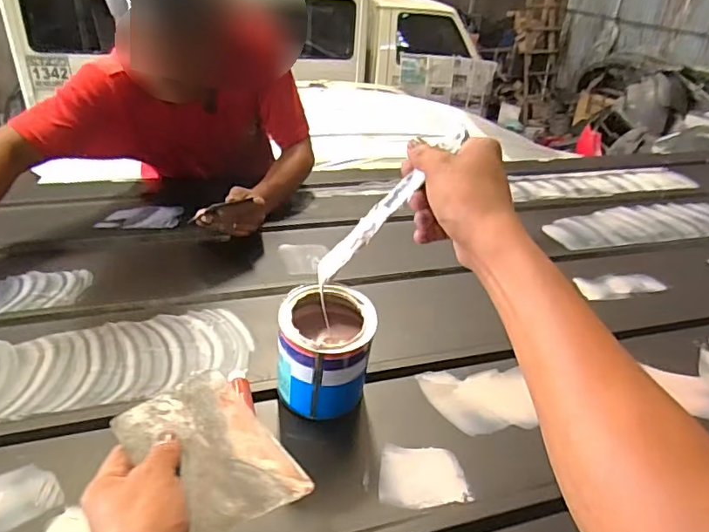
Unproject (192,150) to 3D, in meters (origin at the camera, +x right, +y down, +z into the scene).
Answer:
(-0.344, -0.244, 1.122)

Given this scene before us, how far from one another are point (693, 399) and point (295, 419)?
506mm

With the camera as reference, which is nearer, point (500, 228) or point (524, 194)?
point (500, 228)

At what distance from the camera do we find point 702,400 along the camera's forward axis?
0.661 meters

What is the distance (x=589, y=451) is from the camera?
27.2 cm

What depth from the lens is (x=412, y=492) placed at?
521 millimetres

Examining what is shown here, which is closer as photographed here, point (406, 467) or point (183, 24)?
point (406, 467)

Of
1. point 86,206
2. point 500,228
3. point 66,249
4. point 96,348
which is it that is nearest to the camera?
point 500,228

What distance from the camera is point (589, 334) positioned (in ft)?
0.987

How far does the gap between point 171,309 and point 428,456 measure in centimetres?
42.4

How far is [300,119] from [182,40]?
31.2cm

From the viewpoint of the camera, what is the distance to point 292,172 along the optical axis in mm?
1095

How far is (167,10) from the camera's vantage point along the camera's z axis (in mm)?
888

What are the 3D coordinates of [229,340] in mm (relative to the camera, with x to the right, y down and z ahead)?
(-169, 102, 705)

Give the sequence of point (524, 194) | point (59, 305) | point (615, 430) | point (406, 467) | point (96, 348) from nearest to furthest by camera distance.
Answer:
point (615, 430) < point (406, 467) < point (96, 348) < point (59, 305) < point (524, 194)

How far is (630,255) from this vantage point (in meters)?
1.013

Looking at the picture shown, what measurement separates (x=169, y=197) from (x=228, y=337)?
0.645m

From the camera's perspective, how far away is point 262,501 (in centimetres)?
36.6

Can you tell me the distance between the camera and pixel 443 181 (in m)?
0.374

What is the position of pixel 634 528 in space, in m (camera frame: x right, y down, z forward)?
(0.136, 0.128, 0.247)

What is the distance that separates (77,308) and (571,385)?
0.703 m

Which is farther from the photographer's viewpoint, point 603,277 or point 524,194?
point 524,194

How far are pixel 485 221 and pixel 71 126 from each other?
837mm
